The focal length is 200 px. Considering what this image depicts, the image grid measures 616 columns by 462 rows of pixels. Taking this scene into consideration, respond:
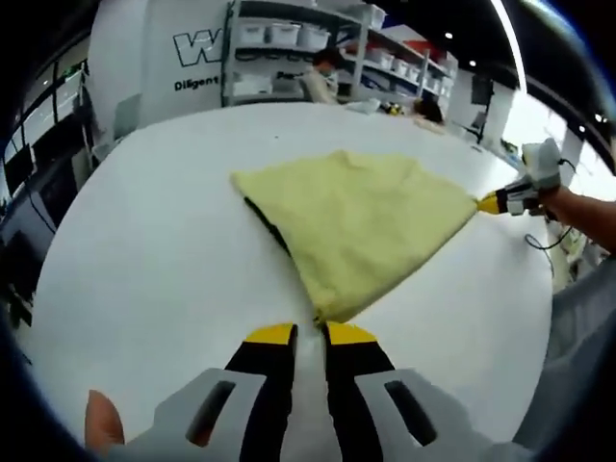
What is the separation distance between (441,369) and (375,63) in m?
3.18

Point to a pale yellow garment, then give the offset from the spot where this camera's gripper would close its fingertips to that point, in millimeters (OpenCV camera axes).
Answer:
(360, 219), offset (51, -61, 79)

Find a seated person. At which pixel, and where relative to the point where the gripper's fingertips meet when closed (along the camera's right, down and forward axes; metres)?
[321, 77], offset (0.071, -1.180, 1.085)

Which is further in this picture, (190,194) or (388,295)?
(190,194)

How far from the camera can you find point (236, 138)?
39.2 cm

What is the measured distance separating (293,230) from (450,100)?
5812 millimetres

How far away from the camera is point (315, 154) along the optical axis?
13.57 inches

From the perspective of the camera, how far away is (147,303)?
0.376ft

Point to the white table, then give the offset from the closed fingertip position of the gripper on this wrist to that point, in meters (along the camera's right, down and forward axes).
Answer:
(164, 240), offset (-0.145, -0.040, 0.040)

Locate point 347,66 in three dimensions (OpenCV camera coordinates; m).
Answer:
(0.515, -2.383, 2.258)

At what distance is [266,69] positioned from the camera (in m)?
1.93

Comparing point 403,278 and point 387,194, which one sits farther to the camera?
point 387,194

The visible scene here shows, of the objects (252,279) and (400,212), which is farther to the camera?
(400,212)

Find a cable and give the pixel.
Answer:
(545, 246)

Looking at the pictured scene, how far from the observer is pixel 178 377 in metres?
0.08

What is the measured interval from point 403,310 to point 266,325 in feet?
0.34

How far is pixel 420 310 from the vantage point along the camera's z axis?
0.452 feet

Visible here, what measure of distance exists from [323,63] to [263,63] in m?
1.24

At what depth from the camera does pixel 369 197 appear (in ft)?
0.78

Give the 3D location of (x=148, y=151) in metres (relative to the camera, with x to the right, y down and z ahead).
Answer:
(-0.390, -0.186, 0.343)

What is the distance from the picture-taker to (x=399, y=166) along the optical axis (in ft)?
1.07
